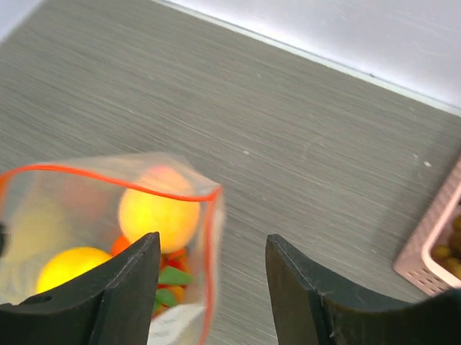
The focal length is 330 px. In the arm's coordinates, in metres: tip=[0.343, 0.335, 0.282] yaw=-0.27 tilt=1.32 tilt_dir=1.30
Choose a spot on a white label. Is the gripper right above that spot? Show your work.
White label: pixel (176, 321)
Spot straight below the gripper: (215, 310)
Gap right in the picture ≈ -0.028 m
Gap up in the picture ≈ -0.026 m
Picture right, in the arm's axes = (cos(yaw), sin(yaw)) = (cos(-0.27), sin(-0.27)) = (0.964, -0.267)
Picture up, in the arm's axes = (-sin(yaw), cos(yaw)) = (0.267, 0.964)
Move = gap right × picture right + gap up × picture up = -0.028 × (0.964, -0.267) + (-0.026) × (0.267, 0.964) = (-0.034, -0.018) m
Goal = tip + move = (0.343, 0.335) + (-0.034, -0.018) = (0.309, 0.317) m
Length of the move = √((-0.034)² + (-0.018)²) = 0.038 m
Lined up (within 0.02 m)? 0.038 ≥ 0.02, so no
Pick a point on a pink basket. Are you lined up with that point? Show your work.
Pink basket: pixel (414, 265)
Spot straight below the gripper: (215, 310)
Gap right in the picture ≈ 0.222 m
Gap up in the picture ≈ 0.042 m
Picture right, in the arm's axes = (cos(yaw), sin(yaw)) = (cos(-0.27), sin(-0.27)) = (0.964, -0.267)
Picture up, in the arm's axes = (-sin(yaw), cos(yaw)) = (0.267, 0.964)
Move = gap right × picture right + gap up × picture up = 0.222 × (0.964, -0.267) + 0.042 × (0.267, 0.964) = (0.225, -0.019) m
Goal = tip + move = (0.343, 0.335) + (0.225, -0.019) = (0.568, 0.316) m
Length of the move = √(0.225² + (-0.019)²) = 0.226 m
Lined up (within 0.02 m)? 0.226 ≥ 0.02, so no
